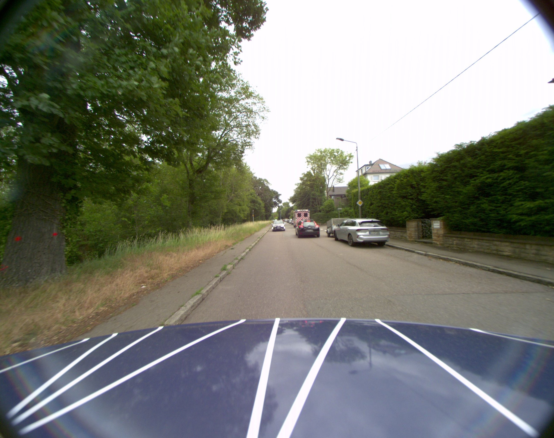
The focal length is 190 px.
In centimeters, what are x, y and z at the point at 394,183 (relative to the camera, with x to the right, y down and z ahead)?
(682, -219, 1144)

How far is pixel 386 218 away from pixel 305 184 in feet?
106

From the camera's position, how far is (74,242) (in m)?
5.24

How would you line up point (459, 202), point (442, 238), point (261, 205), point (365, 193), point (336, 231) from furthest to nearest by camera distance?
point (261, 205) → point (365, 193) → point (336, 231) → point (442, 238) → point (459, 202)

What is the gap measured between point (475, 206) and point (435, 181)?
1.98 m

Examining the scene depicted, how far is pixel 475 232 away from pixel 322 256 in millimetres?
5504

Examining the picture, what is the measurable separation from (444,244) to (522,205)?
3.02m

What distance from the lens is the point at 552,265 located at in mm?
4969

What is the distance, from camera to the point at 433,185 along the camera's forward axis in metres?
8.72

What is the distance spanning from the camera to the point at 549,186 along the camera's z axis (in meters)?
5.04

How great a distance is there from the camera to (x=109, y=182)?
17.7 feet

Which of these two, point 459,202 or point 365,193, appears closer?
point 459,202

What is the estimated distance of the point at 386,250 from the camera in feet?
31.4

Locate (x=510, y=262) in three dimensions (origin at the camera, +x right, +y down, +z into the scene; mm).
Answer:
(6973, 1251, 5829)

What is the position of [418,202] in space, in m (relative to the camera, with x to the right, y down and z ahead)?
(7.43, -0.99, 10.29)

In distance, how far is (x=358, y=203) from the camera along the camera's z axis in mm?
16395

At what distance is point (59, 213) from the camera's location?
4780 mm

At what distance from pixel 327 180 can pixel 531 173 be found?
37849mm

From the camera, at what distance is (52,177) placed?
461 centimetres

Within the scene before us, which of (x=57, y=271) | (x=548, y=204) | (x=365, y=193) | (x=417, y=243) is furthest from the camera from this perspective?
(x=365, y=193)

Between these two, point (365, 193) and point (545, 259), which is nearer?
point (545, 259)

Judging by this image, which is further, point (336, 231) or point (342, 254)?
point (336, 231)

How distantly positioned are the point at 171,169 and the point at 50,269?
3694 mm
